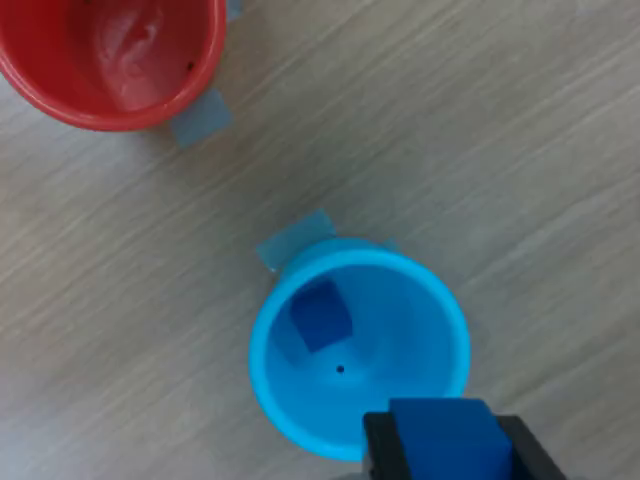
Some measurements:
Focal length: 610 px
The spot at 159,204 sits 13 in from the camera.
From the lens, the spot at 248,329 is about 14 in away.
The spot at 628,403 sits 15 in from the camera.
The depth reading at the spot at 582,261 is 14 in.
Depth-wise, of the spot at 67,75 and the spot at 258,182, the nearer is the spot at 67,75.
